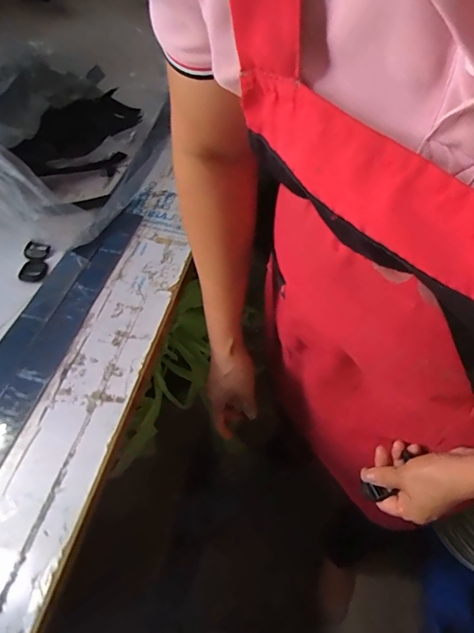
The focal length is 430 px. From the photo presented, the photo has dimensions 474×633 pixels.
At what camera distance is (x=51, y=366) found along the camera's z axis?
1.524ft

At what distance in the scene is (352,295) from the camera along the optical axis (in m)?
0.33

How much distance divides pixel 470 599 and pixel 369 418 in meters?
0.68

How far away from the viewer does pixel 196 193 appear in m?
0.42

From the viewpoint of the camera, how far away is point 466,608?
0.86 m

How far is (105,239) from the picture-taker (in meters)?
0.58

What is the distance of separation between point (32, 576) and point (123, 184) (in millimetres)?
509

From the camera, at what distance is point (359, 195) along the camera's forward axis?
208 mm

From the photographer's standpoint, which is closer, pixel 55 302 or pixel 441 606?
pixel 55 302

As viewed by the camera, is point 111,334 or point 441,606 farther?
point 441,606

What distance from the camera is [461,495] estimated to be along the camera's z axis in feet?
1.33

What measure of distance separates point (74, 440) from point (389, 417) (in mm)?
323

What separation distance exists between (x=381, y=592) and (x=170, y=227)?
88.9cm

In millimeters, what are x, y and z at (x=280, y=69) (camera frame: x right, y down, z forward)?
(21, -118, 206)

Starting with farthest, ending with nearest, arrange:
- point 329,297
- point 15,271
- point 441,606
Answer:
1. point 441,606
2. point 15,271
3. point 329,297

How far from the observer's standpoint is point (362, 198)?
0.21 meters

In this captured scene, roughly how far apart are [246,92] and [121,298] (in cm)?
34.6

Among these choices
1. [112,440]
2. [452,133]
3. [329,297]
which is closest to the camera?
[452,133]

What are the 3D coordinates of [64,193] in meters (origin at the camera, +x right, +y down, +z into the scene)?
(-0.258, -0.184, 0.646)

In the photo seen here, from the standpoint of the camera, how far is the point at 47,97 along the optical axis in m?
0.71

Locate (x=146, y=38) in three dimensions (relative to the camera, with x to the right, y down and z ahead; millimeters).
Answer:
(-160, -492, 764)

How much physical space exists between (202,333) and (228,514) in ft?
1.46

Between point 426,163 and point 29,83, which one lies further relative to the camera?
point 29,83
